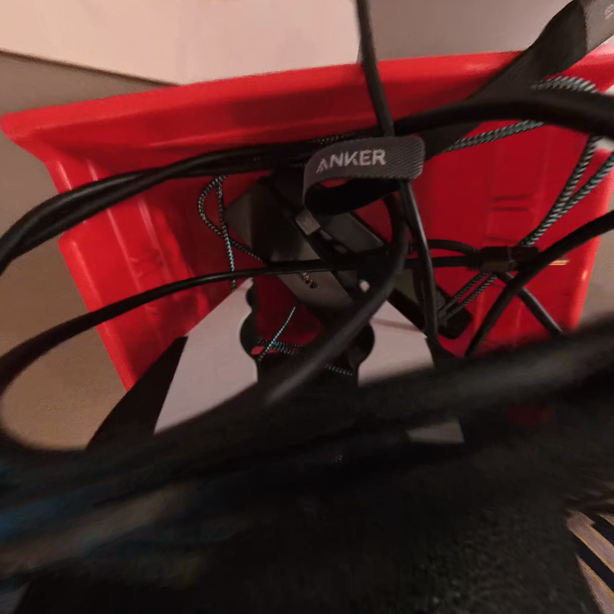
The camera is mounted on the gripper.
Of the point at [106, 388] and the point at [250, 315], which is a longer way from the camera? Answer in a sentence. That's the point at [106, 388].
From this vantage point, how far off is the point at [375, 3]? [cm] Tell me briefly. About 15.5 cm from the camera.
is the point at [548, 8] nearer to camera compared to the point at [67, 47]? No
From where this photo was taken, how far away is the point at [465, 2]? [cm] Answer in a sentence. I'd estimate 16.1 cm.
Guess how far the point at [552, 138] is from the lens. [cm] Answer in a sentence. It's about 12.2 cm away.
